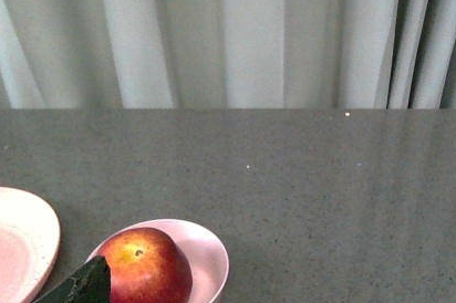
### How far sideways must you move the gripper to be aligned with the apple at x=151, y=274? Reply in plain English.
Taken left-right from the claw, the apple at x=151, y=274 is located 8.7 cm left.

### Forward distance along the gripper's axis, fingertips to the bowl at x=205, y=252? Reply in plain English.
To be level with the bowl at x=205, y=252, the gripper must still advance 23.4 cm.

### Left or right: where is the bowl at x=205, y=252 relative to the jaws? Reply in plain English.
Relative to my fingers, the bowl at x=205, y=252 is on my left.

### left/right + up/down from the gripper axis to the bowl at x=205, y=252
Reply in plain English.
Aligning the claw with the bowl at x=205, y=252 in the gripper's own frame takes 5.5 cm left and 19.7 cm down.

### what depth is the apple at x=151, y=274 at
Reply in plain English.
Seen from the camera, the apple at x=151, y=274 lies at a depth of 33.1 cm.

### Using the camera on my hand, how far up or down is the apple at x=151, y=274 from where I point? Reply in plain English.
Measured in the wrist cam image, the apple at x=151, y=274's vertical distance from the end effector's aim line is 16.4 cm down.

